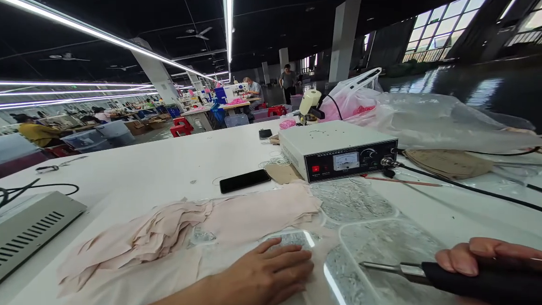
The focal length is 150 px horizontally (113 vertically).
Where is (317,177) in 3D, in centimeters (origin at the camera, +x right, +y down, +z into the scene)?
(12.8, 9.5, 42.9)

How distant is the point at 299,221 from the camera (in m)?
0.313

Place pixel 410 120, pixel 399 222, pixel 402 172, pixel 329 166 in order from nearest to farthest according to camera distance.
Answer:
pixel 399 222 < pixel 329 166 < pixel 402 172 < pixel 410 120

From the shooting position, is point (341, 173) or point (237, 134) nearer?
point (341, 173)

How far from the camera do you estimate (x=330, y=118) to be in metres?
0.869

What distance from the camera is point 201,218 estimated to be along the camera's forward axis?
1.089ft

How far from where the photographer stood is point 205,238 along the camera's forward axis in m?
0.295

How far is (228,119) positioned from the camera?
319.9 centimetres

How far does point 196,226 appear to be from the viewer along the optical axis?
1.069ft

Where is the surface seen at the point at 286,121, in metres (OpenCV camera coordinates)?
(0.093, -0.253, 0.958)

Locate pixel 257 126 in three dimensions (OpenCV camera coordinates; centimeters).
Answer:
(-9.7, -23.6, 101.8)

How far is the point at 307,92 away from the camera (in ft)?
2.744

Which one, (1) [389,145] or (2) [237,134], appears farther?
(2) [237,134]

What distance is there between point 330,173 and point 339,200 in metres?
0.096

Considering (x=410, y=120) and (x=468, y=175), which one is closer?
(x=468, y=175)

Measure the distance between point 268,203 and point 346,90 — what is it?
83.7 cm

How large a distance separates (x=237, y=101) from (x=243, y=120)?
51.6 centimetres

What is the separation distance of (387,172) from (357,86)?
621 mm

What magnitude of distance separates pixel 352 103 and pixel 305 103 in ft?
0.746

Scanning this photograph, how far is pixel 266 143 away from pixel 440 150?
0.620 meters

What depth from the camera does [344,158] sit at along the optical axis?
42.5 centimetres

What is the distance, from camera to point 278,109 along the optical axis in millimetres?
3983

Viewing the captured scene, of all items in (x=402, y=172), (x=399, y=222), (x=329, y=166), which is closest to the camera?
(x=399, y=222)
